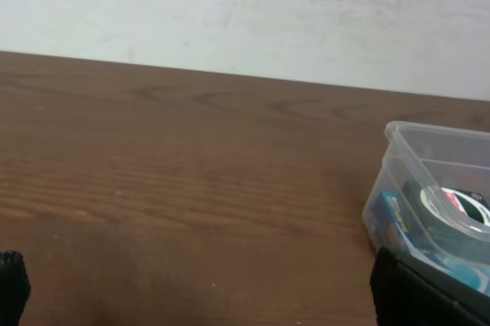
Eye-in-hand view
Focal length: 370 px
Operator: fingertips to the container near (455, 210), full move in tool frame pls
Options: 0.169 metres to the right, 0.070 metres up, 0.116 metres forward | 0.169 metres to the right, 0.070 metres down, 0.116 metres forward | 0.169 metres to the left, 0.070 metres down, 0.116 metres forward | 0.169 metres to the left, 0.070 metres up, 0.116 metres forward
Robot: 0.169 metres to the right, 0.070 metres down, 0.116 metres forward
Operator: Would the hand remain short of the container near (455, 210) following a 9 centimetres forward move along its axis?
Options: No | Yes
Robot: Yes
